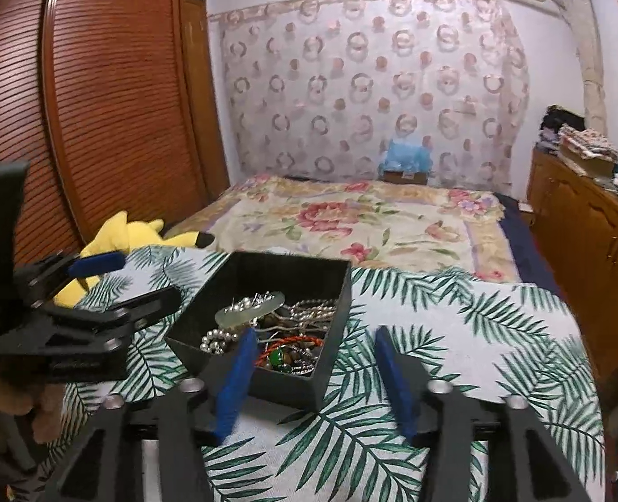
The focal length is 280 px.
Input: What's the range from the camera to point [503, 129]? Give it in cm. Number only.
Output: 143.8
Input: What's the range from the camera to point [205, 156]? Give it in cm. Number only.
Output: 135.1
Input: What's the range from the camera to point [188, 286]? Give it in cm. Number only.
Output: 34.4
